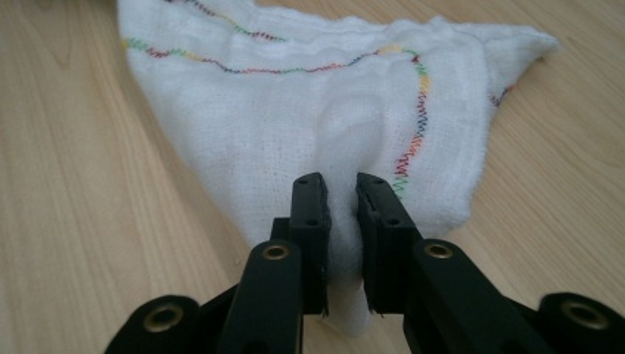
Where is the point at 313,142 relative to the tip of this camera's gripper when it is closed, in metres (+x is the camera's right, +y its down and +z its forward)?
(-0.008, -0.020, 0.010)

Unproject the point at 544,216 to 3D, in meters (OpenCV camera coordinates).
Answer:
(0.112, 0.019, 0.153)

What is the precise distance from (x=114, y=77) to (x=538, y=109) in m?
0.236

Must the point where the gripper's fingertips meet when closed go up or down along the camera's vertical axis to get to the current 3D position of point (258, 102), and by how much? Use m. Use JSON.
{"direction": "up", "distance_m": 0.038}

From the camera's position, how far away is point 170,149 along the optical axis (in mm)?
150

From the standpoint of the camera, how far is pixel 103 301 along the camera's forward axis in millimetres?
118

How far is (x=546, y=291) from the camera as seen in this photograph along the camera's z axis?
0.444ft

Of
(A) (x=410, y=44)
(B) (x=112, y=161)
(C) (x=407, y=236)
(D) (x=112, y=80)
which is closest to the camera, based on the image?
(C) (x=407, y=236)

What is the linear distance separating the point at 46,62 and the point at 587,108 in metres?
0.304

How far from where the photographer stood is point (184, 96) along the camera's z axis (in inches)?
5.02

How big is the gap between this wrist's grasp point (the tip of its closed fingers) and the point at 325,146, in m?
0.019

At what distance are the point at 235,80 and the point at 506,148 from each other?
0.471ft

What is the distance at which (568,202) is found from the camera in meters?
0.157

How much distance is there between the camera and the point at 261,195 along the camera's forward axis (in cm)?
10.9

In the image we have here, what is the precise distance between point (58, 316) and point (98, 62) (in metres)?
0.126

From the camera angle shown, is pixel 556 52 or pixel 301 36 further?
pixel 556 52

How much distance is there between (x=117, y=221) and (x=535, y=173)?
0.654 ft

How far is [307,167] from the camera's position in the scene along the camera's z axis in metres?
0.114

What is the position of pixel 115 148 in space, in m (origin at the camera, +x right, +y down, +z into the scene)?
(-0.091, -0.013, 0.147)

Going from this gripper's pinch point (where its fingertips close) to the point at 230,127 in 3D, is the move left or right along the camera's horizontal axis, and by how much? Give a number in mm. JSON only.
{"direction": "left", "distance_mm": 39}

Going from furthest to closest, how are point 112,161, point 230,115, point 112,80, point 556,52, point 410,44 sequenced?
point 556,52 > point 410,44 > point 112,80 > point 112,161 > point 230,115

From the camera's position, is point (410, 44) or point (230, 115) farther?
point (410, 44)

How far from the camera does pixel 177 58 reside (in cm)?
15.0

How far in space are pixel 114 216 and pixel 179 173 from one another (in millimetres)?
31

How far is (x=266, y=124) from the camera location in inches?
4.83

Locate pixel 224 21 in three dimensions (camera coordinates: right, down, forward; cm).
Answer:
(-5.0, -9.0, 18.5)

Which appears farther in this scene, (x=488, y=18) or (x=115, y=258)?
(x=488, y=18)
